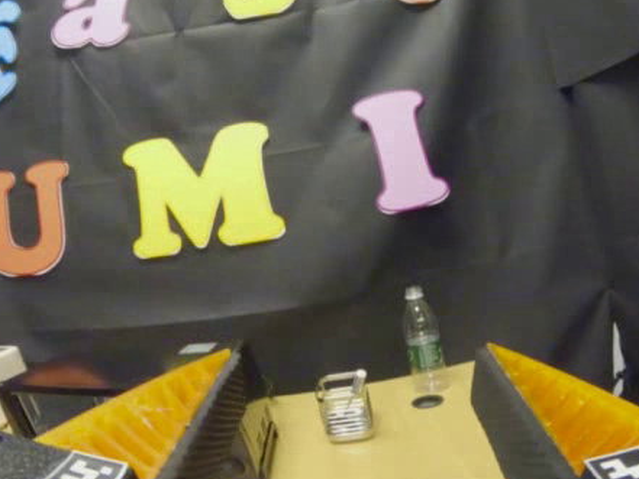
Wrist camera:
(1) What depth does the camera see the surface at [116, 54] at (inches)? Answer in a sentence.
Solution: The distance from the camera to the surface at [116, 54] comes out to 41.9 inches.
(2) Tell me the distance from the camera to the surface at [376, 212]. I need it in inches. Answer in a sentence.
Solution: From the lens, the surface at [376, 212] is about 39.9 inches away.
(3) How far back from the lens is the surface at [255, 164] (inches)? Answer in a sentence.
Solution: From where the picture was taken, the surface at [255, 164] is about 41.4 inches away.
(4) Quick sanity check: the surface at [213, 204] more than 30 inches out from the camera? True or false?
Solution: True.
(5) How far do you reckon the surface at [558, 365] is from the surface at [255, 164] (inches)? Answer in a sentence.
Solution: The distance from the surface at [558, 365] to the surface at [255, 164] is 35.3 inches.
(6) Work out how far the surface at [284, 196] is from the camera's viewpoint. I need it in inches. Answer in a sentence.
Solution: Looking through the camera, the surface at [284, 196] is about 40.9 inches away.
